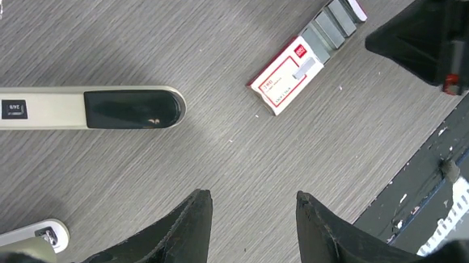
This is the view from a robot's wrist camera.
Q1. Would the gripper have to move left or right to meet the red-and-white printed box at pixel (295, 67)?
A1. The answer is right.

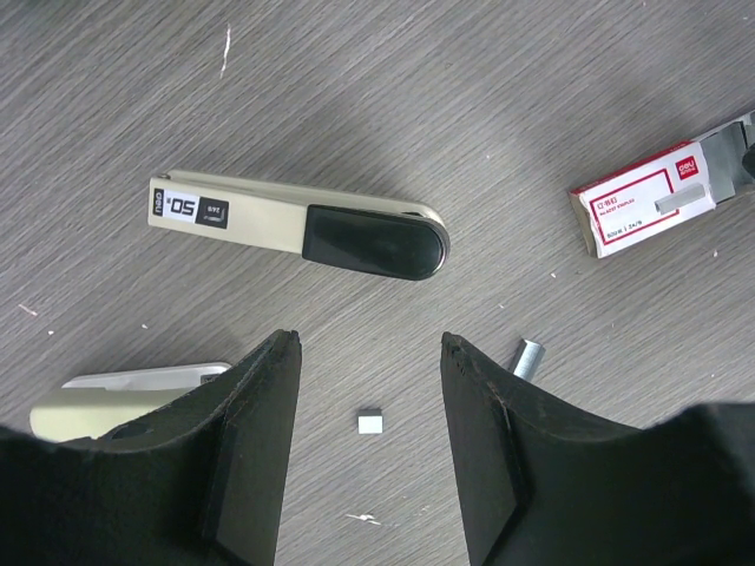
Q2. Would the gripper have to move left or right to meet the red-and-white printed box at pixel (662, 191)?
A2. The answer is right.

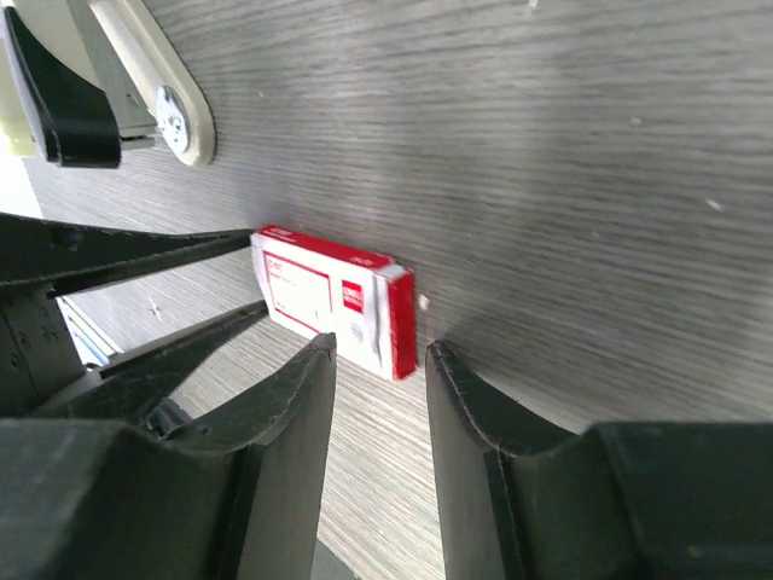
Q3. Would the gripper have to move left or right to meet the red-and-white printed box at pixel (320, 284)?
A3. The answer is left.

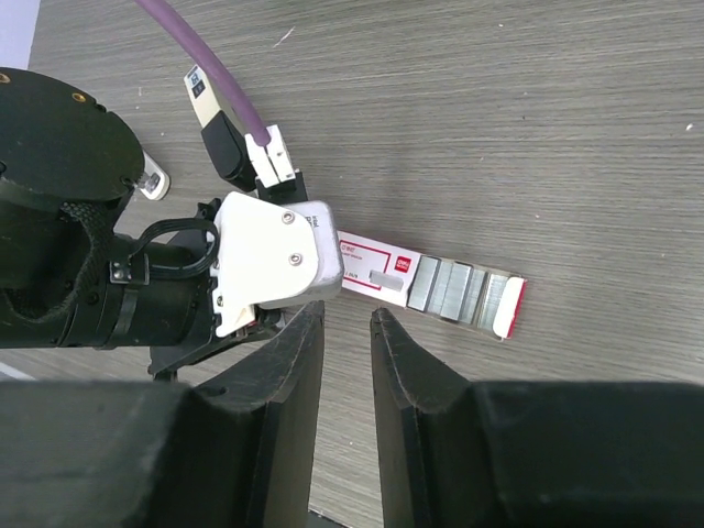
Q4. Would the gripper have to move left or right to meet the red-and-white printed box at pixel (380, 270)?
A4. The answer is right.

